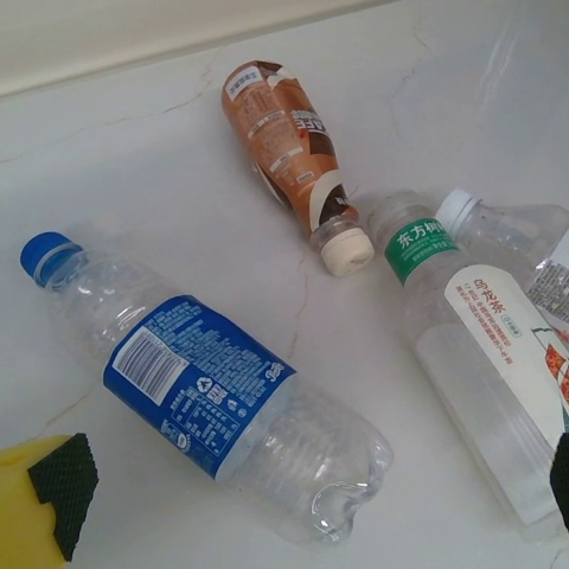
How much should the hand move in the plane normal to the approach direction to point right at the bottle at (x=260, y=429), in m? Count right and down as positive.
-0.026, 0.078
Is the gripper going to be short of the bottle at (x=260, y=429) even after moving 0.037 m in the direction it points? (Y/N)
Y.
